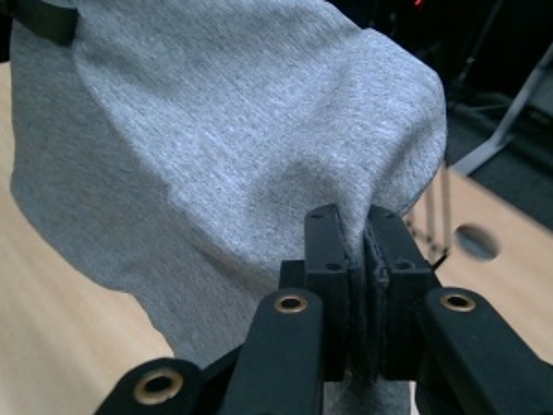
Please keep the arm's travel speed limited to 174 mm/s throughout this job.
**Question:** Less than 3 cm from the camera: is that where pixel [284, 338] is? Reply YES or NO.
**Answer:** NO

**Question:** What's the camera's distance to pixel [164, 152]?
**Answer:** 15.6 cm

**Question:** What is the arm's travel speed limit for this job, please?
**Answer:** 174 mm/s

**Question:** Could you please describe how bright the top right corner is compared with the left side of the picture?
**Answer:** It is much darker

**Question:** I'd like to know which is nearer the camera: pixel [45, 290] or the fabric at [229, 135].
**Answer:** the fabric at [229, 135]

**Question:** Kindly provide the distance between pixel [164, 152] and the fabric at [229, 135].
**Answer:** 2.5 cm

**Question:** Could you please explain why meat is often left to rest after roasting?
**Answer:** Resting helps the meat retain its juices when it is carved.

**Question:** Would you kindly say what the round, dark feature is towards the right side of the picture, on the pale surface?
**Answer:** It looks like a round hole or inset in the tabletop.

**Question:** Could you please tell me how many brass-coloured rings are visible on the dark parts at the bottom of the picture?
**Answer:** Three rings

